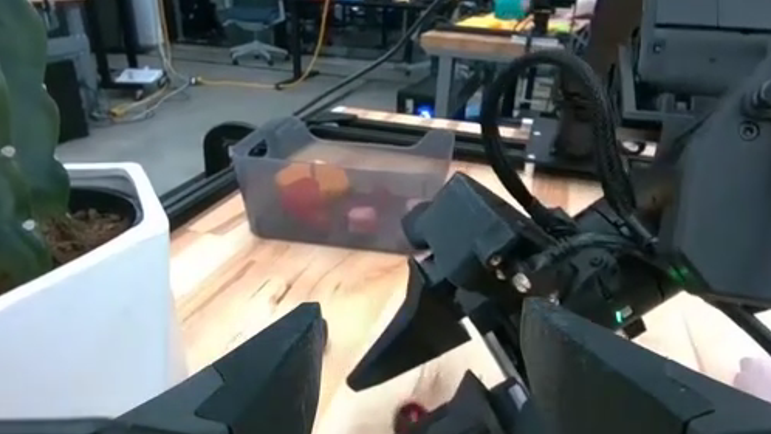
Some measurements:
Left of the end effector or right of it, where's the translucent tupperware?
Left.
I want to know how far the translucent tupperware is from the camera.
17.3 in.
